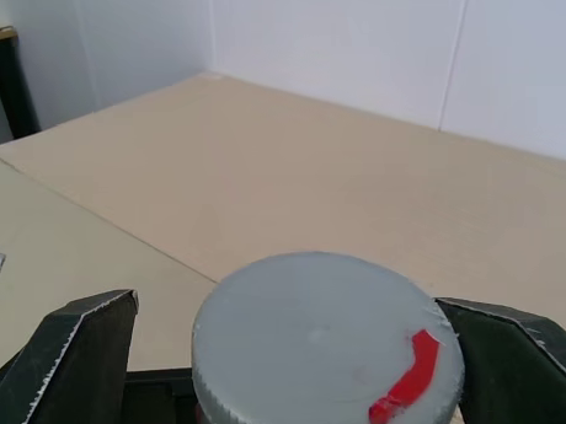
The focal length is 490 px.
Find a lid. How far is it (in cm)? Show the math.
Position in the image: (320, 374)
Endpoints: (193, 335), (458, 398)
Apparent size = √((458 − 193)² + (398 − 335)²) = 272 px
Physical size ≈ 4.3 cm
Depth = focal length × physical size ÷ apparent size = 490 × 4.3 ÷ 272 = 7.7 cm
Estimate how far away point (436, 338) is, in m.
0.081
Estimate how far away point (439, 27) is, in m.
0.570
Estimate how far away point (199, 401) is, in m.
0.077
